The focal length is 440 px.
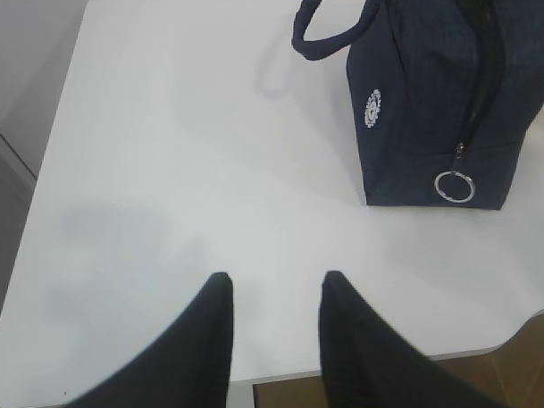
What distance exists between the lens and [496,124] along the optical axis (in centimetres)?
31.9

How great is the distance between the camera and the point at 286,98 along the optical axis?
1.666 feet

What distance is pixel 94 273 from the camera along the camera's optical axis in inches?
15.38

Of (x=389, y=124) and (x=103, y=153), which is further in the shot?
(x=103, y=153)

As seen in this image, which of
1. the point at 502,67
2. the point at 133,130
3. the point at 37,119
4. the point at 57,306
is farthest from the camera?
the point at 37,119

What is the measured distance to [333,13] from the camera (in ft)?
1.977

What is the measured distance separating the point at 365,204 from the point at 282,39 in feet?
0.931

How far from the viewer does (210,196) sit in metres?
0.431

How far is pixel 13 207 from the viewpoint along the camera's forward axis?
936 mm

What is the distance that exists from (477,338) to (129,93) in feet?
1.475

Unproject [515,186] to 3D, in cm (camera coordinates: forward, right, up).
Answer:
(41.2, 22.5, 1.7)

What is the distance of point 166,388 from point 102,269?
352 millimetres

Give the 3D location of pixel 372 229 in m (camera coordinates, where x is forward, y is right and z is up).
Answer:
(0.395, 0.090, -0.023)

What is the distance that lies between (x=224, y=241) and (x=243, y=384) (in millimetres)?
123

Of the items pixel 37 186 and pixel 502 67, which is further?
pixel 37 186

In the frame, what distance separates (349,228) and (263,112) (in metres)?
0.181

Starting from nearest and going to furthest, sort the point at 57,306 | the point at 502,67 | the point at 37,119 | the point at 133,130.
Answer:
the point at 502,67
the point at 57,306
the point at 133,130
the point at 37,119

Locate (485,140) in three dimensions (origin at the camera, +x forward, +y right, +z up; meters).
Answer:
(0.331, 0.160, 0.048)

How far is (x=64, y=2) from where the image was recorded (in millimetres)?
650

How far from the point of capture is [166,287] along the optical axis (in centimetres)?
37.7

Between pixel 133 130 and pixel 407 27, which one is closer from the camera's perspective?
pixel 407 27

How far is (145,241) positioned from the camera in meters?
0.406

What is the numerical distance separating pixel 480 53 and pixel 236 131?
26.5 centimetres
